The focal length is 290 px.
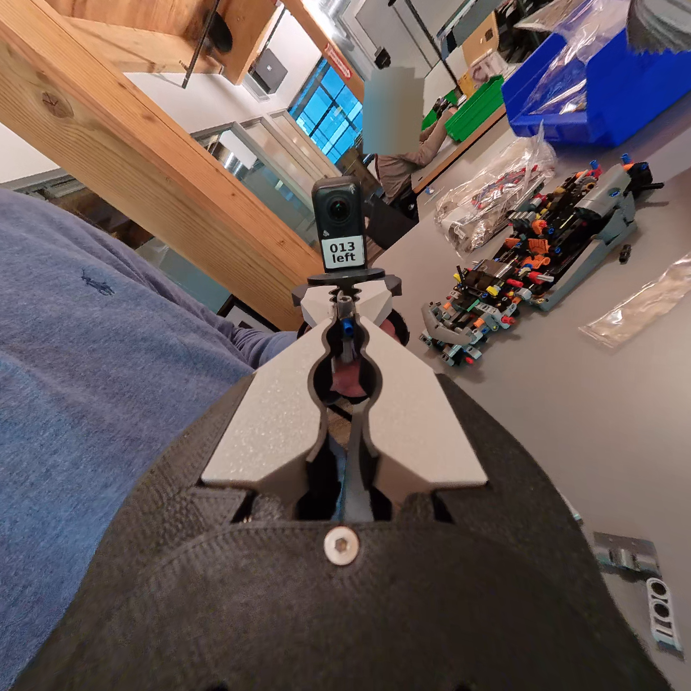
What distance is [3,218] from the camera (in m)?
0.248

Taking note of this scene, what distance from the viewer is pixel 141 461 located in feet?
0.672

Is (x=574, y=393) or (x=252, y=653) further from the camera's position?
(x=574, y=393)

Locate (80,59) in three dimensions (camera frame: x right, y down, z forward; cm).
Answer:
(-49.0, -53.0, 53.7)

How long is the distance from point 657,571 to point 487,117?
6.361 ft

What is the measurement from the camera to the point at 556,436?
20.7 centimetres

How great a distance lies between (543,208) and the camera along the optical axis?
31.8 cm

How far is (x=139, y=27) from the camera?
2.985 metres

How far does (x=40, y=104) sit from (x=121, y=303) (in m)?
0.591

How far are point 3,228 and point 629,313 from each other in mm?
498

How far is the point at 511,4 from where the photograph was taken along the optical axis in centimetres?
351.0

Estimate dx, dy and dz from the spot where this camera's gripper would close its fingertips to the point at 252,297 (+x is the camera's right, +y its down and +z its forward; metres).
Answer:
(-0.242, -0.110, 0.602)

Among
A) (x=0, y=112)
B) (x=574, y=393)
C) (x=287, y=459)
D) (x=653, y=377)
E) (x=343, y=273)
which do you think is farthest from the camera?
(x=0, y=112)

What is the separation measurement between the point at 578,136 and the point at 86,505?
1.893 feet

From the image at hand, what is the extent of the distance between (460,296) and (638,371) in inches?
6.64

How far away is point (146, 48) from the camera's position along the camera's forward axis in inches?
115.41

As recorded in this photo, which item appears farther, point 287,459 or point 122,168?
point 122,168

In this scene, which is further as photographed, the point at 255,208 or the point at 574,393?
the point at 255,208

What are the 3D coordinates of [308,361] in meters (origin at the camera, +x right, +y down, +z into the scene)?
(-0.013, 0.005, 0.100)

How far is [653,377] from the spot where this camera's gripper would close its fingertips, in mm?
202

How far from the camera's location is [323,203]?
0.828 ft

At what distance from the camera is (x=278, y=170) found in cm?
403.7

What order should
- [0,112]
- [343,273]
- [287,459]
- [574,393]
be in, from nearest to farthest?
[287,459] → [574,393] → [343,273] → [0,112]

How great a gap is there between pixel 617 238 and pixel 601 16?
25.3 cm

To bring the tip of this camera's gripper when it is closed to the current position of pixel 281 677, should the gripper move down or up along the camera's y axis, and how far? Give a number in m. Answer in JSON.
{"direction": "down", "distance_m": 0.057}

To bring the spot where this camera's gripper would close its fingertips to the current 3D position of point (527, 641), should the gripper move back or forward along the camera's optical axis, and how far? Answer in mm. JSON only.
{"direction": "back", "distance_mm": 113}

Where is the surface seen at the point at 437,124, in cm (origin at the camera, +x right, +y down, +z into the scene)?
(55.9, -134.4, 176.2)
